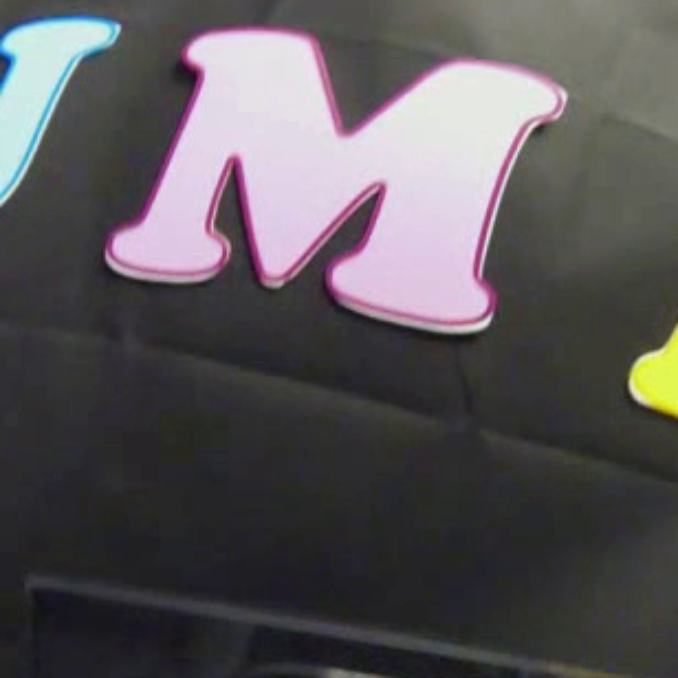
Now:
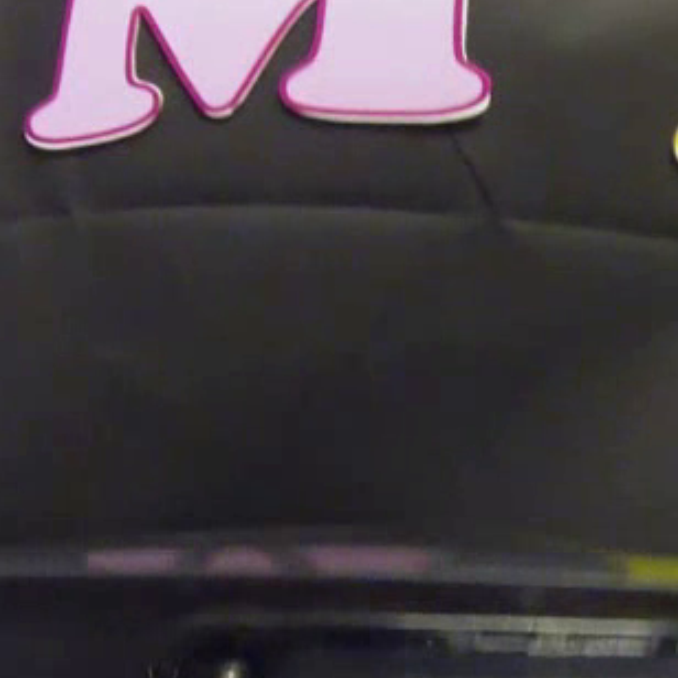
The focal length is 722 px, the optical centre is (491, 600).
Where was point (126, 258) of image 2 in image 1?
[158, 396]
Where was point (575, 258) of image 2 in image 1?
[530, 469]
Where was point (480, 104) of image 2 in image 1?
[483, 321]
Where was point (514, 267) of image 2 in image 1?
[478, 470]
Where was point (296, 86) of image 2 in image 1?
[340, 274]
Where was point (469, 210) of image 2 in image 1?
[453, 415]
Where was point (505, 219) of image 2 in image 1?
[480, 427]
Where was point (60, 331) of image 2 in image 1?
[80, 446]
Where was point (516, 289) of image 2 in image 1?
[476, 490]
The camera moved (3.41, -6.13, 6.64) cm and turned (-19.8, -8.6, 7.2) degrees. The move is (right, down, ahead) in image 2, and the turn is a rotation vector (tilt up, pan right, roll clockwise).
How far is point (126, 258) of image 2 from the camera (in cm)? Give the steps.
In image 1: (158, 396)
Lens distortion: too large to triangulate
Estimated depth ≈ 46.2 cm
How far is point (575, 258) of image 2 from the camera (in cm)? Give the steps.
In image 1: (530, 469)
Lens distortion: too large to triangulate
Estimated depth ≈ 52.1 cm
